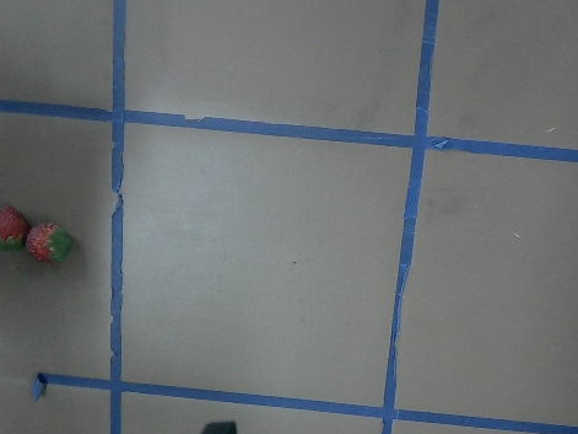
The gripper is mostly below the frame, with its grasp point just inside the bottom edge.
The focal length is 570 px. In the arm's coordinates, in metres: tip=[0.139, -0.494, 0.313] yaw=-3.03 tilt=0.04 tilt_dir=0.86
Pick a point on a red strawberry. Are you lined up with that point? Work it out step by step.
Red strawberry: pixel (7, 228)
Going straight down, the gripper lands at: (394, 245)
Error right in the picture ~ -0.311 m
Error up in the picture ~ 0.023 m
Picture right, in the arm's axes = (cos(yaw), sin(yaw)) = (cos(-3.03), sin(-3.03)) = (-0.994, -0.111)
Picture up, in the arm's axes = (-sin(yaw), cos(yaw)) = (0.111, -0.994)
Move = error right * picture right + error up * picture up = -0.311 * (-0.994, -0.111) + 0.023 * (0.111, -0.994) = (0.312, 0.012) m
Target = tip + move = (0.139, -0.494) + (0.312, 0.012) = (0.451, -0.482) m
Length of the move = sqrt(0.312**2 + 0.012**2) = 0.312 m
Lined up (within 0.02 m)? 0.312 >= 0.02, so no
